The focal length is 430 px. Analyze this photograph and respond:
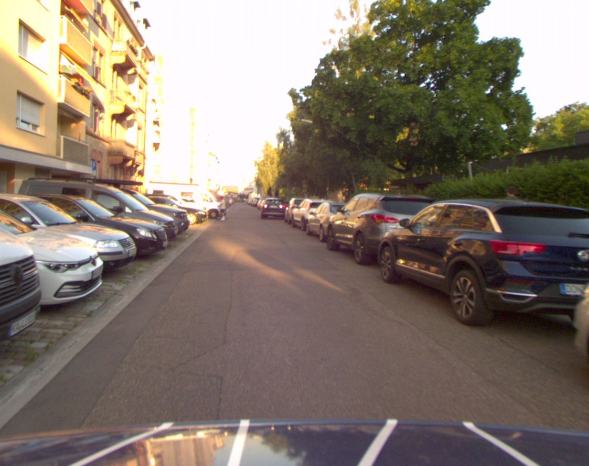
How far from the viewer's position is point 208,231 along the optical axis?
2099 cm

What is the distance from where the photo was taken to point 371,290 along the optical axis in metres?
8.14

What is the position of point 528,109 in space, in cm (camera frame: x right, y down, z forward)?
(1185, -642, 2352)

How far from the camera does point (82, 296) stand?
225 inches

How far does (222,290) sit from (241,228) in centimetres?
1438

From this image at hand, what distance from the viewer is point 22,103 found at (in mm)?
15892

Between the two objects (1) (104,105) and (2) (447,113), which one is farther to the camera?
(1) (104,105)

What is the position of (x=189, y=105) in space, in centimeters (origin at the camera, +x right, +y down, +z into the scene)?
(-1398, -1675, 5511)

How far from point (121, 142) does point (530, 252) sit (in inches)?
1062

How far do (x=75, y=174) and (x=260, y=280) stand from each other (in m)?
18.0

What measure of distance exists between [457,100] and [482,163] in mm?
5480

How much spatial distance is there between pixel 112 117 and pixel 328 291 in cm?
2477

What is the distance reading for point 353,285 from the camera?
856cm

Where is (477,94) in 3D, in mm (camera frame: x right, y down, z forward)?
(7293, -5659, 18242)

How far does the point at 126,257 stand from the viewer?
7.78 metres

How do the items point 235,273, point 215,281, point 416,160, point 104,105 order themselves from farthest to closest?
point 104,105, point 416,160, point 235,273, point 215,281

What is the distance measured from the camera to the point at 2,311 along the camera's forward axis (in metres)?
3.48

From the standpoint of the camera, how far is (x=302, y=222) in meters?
20.9

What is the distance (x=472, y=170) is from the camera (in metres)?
21.1

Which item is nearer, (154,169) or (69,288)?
(69,288)

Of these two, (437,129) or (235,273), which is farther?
(437,129)

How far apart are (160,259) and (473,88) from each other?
49.1 feet

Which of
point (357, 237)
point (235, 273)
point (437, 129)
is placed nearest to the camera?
point (235, 273)
